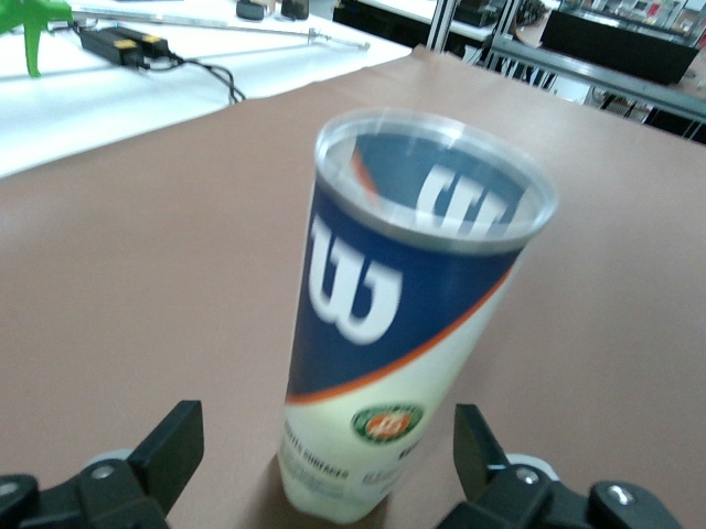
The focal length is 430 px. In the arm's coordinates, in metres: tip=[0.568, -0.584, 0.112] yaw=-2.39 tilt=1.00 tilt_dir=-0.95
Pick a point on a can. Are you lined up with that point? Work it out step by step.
Can: at (402, 298)
Going straight down, the gripper lands at: (329, 430)
Offset right in the image ≈ 0.011 m
Offset up in the image ≈ 0.001 m
Image right, in the arm's axes = (cos(yaw), sin(yaw)) = (cos(-2.39), sin(-2.39)) = (-0.731, -0.683)
Image up, in the arm's axes = (-sin(yaw), cos(yaw)) = (0.683, -0.731)
Move = offset right × image right + offset up × image up = 0.011 × (-0.731, -0.683) + 0.001 × (0.683, -0.731) = (-0.007, -0.008) m
Goal = tip + move = (0.568, -0.584) + (-0.007, -0.008) = (0.561, -0.592) m
Length of the move = √((-0.007)² + (-0.008)²) = 0.011 m
Lined up (within 0.02 m)? 0.011 < 0.02, so yes
